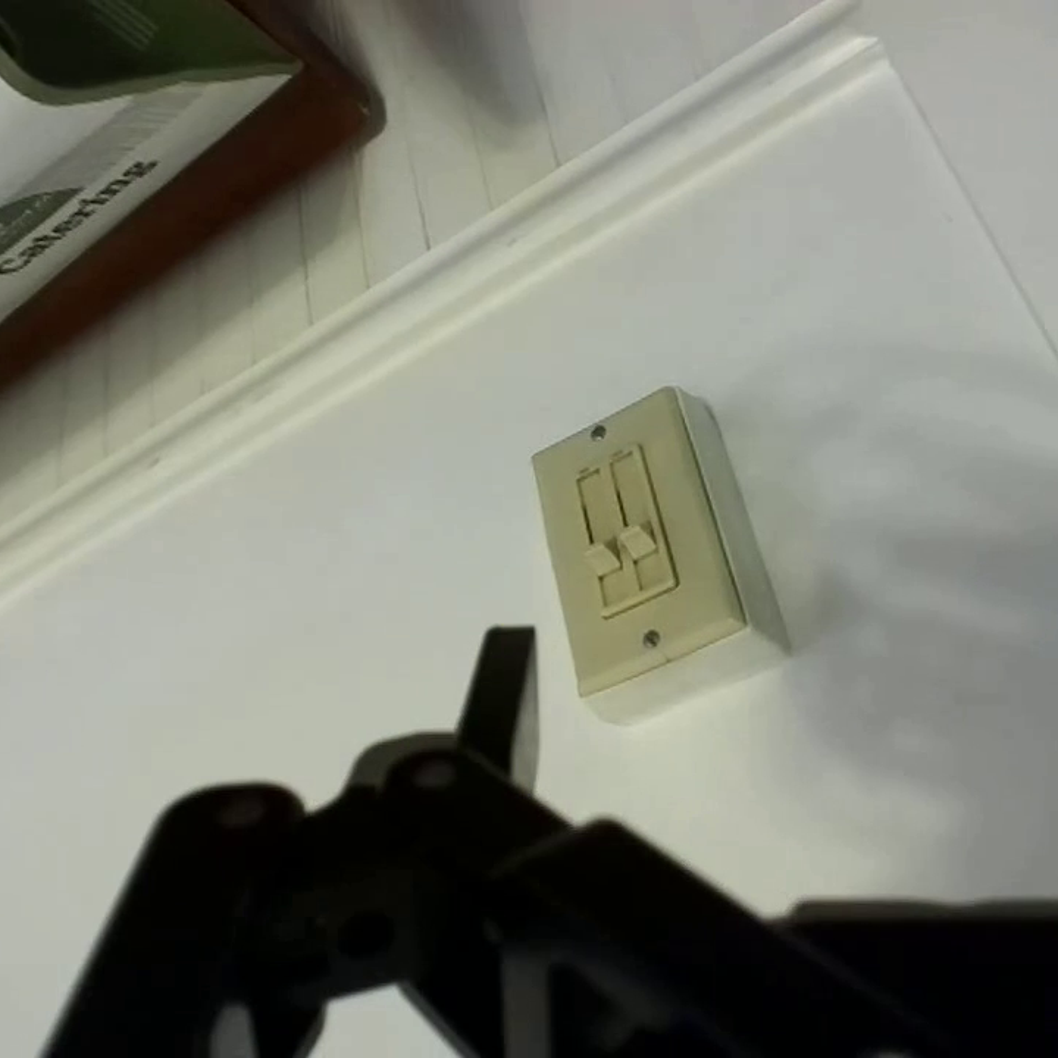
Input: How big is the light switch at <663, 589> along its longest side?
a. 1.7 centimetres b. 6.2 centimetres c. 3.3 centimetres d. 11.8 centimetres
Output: d. 11.8 centimetres
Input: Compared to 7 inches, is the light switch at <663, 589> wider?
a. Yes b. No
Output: b. No
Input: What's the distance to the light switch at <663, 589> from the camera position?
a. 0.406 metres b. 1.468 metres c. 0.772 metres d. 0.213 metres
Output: a. 0.406 metres
